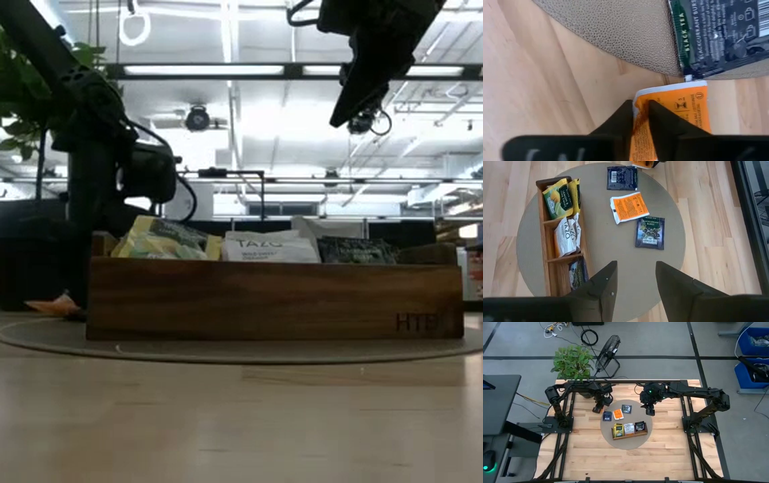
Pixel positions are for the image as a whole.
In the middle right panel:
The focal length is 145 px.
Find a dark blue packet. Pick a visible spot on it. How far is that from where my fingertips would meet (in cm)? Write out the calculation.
Where the fingertips would meet: at (638, 266), depth ≈ 10.9 cm
Dark blue packet: at (622, 177), depth ≈ 35.8 cm
Forward = object depth − fingertip depth = 35.8 − 10.9 = 24.9 cm
Right of the fingertips ≈ -1.7 cm
Down from the fingertips ≈ -17.9 cm
Distance = √(forward² + right² + down²) = √(24.9² + (-1.7)² + (-17.9)²) = 30.7 cm
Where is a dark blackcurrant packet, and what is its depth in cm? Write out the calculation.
Pixel: (651, 232)
Opposite edges: (649, 248), (651, 217)
Apparent span = √((651 − 649)² + (248 − 217)²) = 31 px
Physical span ≈ 7.3 cm
Distance from the camera = focal length × physical span / apparent span = 145 × 7.3 / 31 = 34.1 cm
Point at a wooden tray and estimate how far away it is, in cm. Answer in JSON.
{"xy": [550, 242], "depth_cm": 29.0}
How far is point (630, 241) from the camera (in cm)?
32.6
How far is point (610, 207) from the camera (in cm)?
34.3
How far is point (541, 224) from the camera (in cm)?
27.9
